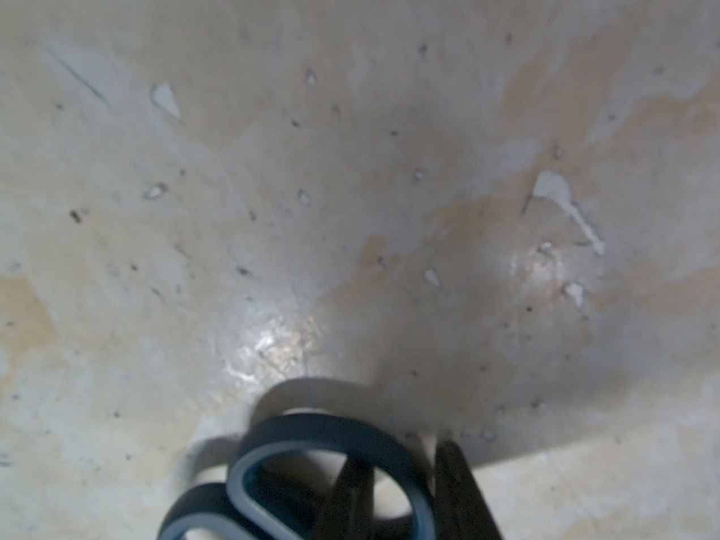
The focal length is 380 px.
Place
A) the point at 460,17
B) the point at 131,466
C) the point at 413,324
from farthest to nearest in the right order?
the point at 131,466 → the point at 413,324 → the point at 460,17

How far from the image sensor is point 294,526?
0.093m

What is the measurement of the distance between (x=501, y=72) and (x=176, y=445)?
0.100 metres

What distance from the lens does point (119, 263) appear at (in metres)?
0.076

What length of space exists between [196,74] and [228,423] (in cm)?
6.8

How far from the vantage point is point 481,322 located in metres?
0.075

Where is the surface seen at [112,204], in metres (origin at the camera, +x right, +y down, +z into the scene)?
(-0.044, -0.011, 0.072)

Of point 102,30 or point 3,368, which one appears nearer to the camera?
point 102,30

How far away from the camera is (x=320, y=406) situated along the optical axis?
0.279ft

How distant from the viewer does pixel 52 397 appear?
3.58 inches

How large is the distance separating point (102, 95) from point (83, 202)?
19mm

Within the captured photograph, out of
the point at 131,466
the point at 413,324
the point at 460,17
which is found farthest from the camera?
the point at 131,466

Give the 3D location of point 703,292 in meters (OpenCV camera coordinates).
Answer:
(0.069, 0.004, 0.071)

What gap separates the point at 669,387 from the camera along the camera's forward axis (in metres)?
0.080

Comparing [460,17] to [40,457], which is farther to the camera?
[40,457]

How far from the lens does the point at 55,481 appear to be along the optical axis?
10.2 cm

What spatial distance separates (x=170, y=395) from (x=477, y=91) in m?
0.085

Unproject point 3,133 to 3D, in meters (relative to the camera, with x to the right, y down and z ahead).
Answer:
(-0.059, -0.021, 0.067)

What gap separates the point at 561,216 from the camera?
67mm

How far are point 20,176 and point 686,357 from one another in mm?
133

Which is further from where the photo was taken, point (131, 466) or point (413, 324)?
point (131, 466)

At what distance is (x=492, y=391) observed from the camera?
0.081 meters

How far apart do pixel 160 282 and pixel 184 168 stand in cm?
2.3
